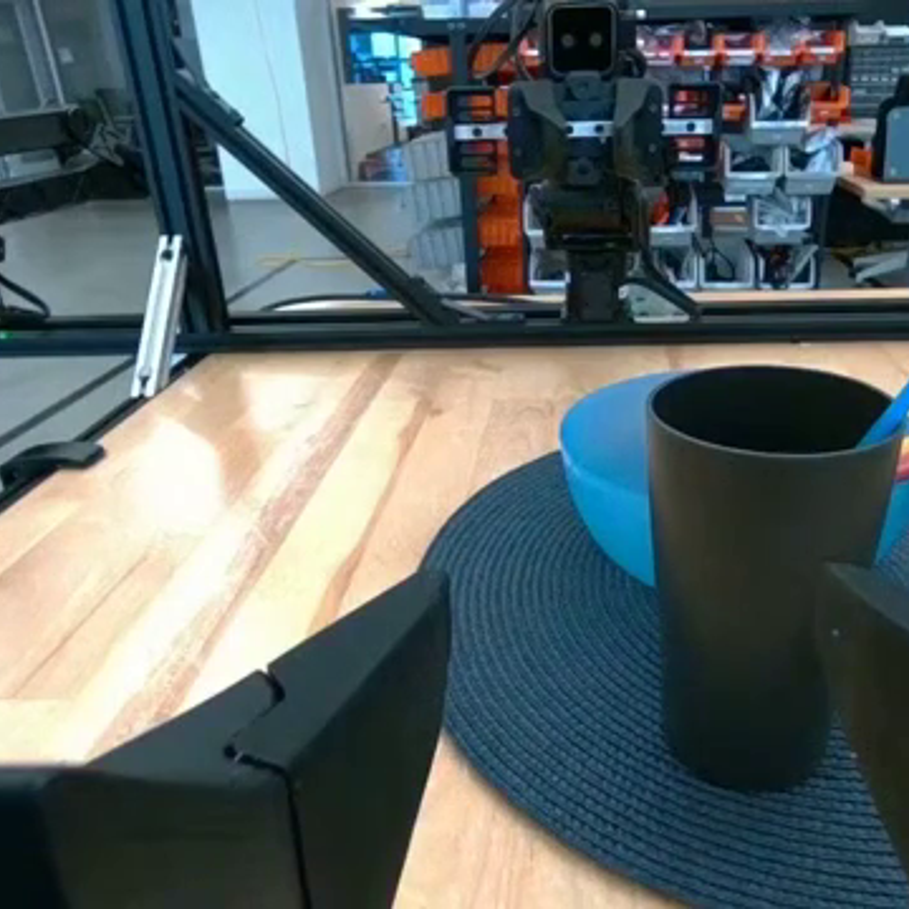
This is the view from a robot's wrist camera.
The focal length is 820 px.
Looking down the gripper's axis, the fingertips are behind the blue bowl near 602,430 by 12.2in.
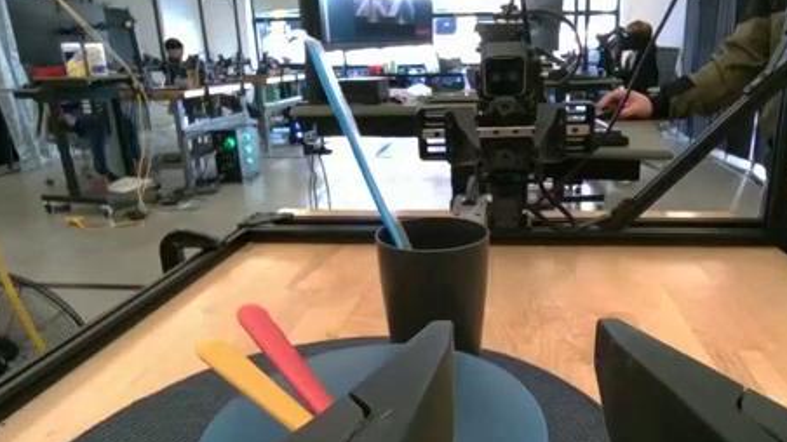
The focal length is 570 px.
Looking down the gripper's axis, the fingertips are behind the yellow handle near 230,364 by 6.7in.
